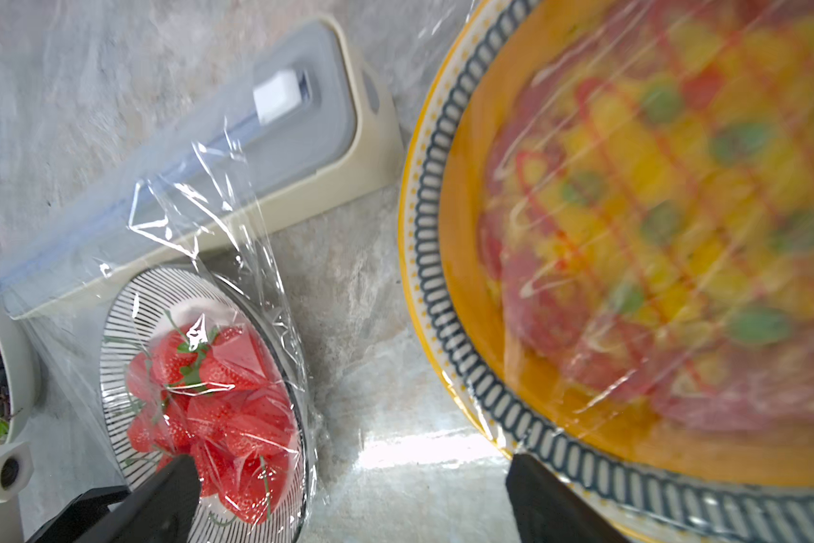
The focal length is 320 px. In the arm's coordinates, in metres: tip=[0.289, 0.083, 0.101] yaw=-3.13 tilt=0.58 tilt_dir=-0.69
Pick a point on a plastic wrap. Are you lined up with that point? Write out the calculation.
Plastic wrap: at (228, 224)
Spot straight below the gripper: (436, 371)
Gap right in the picture: about -0.102 m
Gap up in the picture: about 0.073 m
Picture right, in the arm's axes = (cos(yaw), sin(yaw)) = (cos(-3.13), sin(-3.13)) = (-1.000, -0.012)
Picture up, in the arm's axes = (-sin(yaw), cos(yaw)) = (0.012, -1.000)
Move = gap right * picture right + gap up * picture up = -0.102 * (-1.000, -0.012) + 0.073 * (0.012, -1.000) = (0.103, -0.072) m
New position = tip + move = (0.289, 0.083) + (0.103, -0.072) = (0.392, 0.011) m
Length of the move = sqrt(0.103^2 + (-0.072)^2) = 0.126 m
Lined up (within 0.02 m)? 0.126 >= 0.02, so no
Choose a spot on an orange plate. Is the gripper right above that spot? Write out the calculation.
Orange plate: at (427, 214)
Spot straight below the gripper: (436, 371)
Gap right in the picture: about 0.011 m, ignoring height (the point only appears left of the landing spot because of the viewpoint)
Gap up in the picture: about 0.072 m
Picture right, in the arm's axes = (cos(yaw), sin(yaw)) = (cos(-3.13), sin(-3.13)) = (-1.000, -0.012)
Picture up, in the arm's axes = (-sin(yaw), cos(yaw)) = (0.012, -1.000)
Move = gap right * picture right + gap up * picture up = 0.011 * (-1.000, -0.012) + 0.072 * (0.012, -1.000) = (-0.010, -0.072) m
New position = tip + move = (0.289, 0.083) + (-0.010, -0.072) = (0.279, 0.011) m
Length of the move = sqrt((-0.010)^2 + (-0.072)^2) = 0.073 m
Lined up (within 0.02 m)? 0.073 >= 0.02, so no
